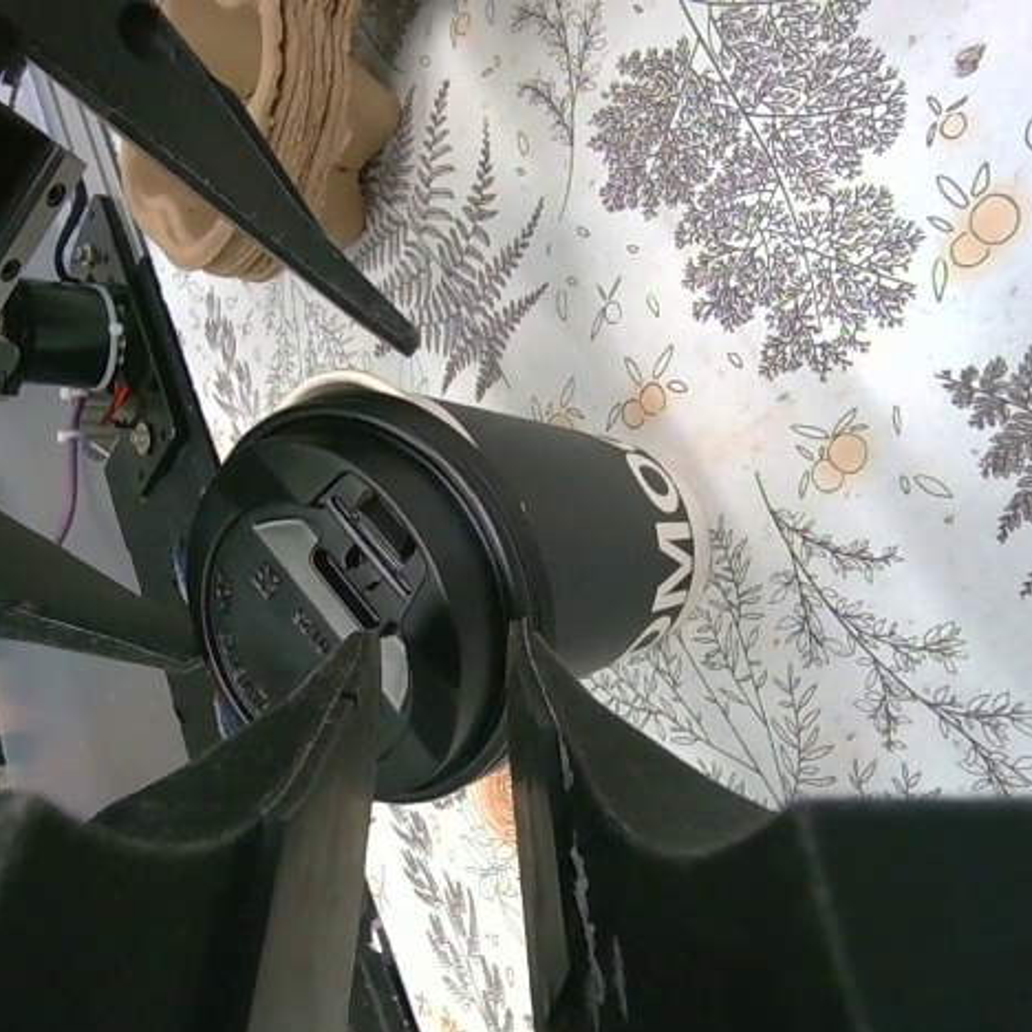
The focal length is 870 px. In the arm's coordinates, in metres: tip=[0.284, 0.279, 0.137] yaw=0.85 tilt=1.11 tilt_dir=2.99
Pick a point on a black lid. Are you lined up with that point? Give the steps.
Black lid: at (329, 534)
Spot straight below the gripper: (472, 646)
Offset right in the image ≈ -0.028 m
Offset up in the image ≈ 0.020 m
Image right, in the arm's axes = (cos(yaw), sin(yaw)) = (cos(0.85), sin(0.85)) = (0.660, 0.751)
Image up, in the arm's axes = (-sin(yaw), cos(yaw)) = (-0.751, 0.660)
Move = offset right × image right + offset up × image up = -0.028 × (0.660, 0.751) + 0.020 × (-0.751, 0.660) = (-0.034, -0.008) m
Target = tip + move = (0.284, 0.279) + (-0.034, -0.008) = (0.250, 0.271) m
Distance to move = √((-0.034)² + (-0.008)²) = 0.035 m
Lined up (within 0.02 m)? 0.035 ≥ 0.02, so no
